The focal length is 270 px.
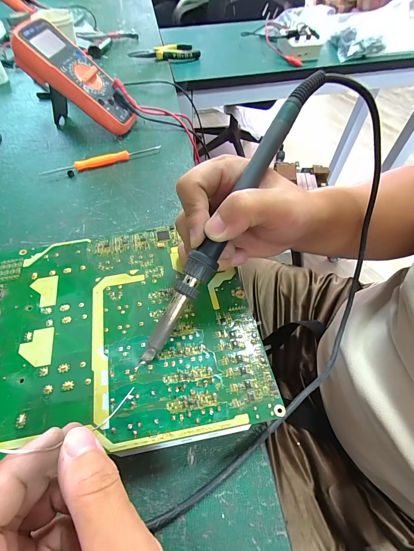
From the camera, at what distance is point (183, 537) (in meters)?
0.160

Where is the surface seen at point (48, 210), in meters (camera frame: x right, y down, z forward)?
(-0.207, -0.082, 0.356)

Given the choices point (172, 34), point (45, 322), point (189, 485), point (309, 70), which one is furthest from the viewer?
point (172, 34)

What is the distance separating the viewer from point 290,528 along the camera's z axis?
0.307 m

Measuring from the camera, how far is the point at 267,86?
0.666m

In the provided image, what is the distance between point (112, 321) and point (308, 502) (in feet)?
1.088

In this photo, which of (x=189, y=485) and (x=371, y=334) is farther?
(x=371, y=334)

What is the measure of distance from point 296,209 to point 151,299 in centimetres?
13.3

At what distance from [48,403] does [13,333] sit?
0.071 meters

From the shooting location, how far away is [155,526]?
0.158m

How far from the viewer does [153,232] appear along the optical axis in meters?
0.280

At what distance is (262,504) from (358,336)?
23.4cm

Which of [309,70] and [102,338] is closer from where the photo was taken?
[102,338]

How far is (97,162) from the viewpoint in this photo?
0.408 meters

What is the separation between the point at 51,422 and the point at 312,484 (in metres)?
0.333

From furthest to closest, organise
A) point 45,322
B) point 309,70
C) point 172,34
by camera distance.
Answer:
point 172,34 > point 309,70 > point 45,322

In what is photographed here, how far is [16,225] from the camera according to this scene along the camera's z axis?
0.337 metres

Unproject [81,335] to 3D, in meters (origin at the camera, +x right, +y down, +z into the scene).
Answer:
(-0.100, 0.049, 0.210)

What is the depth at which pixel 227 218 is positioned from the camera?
18.0 centimetres

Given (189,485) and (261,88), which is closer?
(189,485)

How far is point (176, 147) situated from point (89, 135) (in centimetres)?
15.3

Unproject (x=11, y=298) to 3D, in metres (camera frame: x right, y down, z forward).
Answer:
(-0.172, 0.021, 0.232)

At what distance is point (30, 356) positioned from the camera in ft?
0.649
